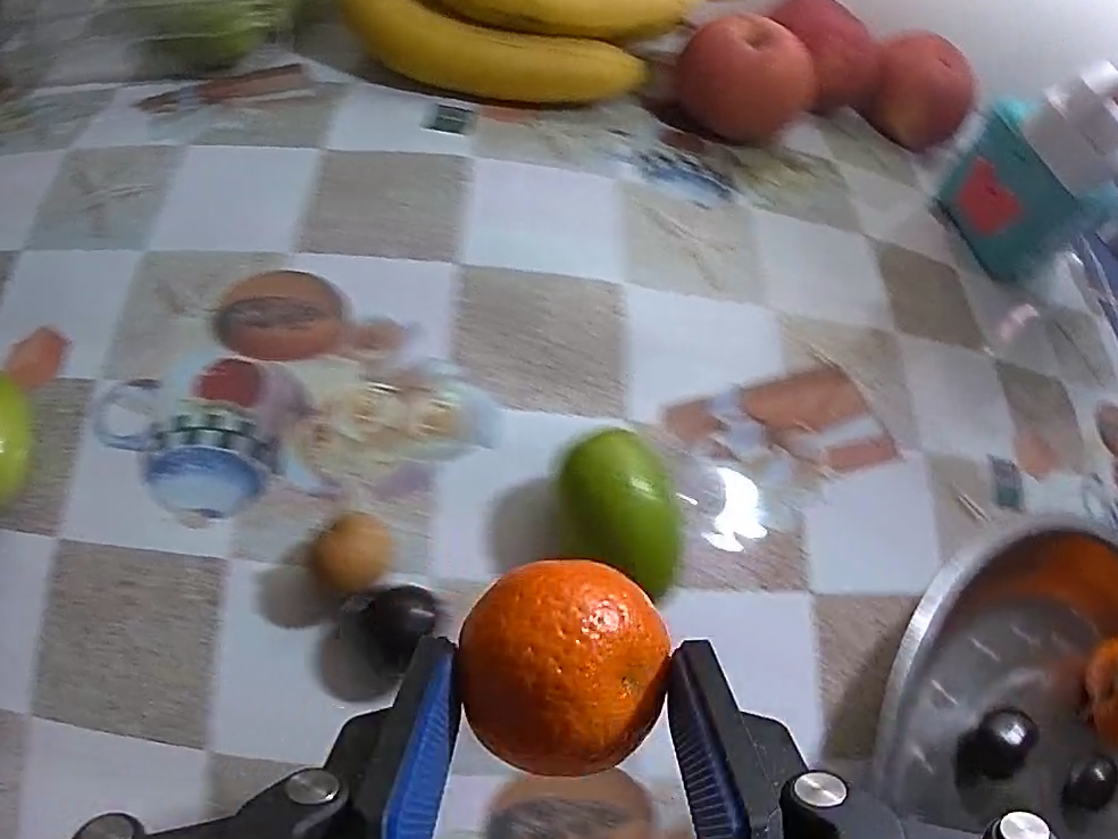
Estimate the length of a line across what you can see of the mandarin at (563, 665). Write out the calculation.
Actual span ~ 3.7 cm
Edge pixels: (563, 559), (563, 774)
Apparent span = 774 - 559 = 215 px
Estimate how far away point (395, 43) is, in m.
0.28
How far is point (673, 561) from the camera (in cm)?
20.9
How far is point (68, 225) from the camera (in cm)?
23.9
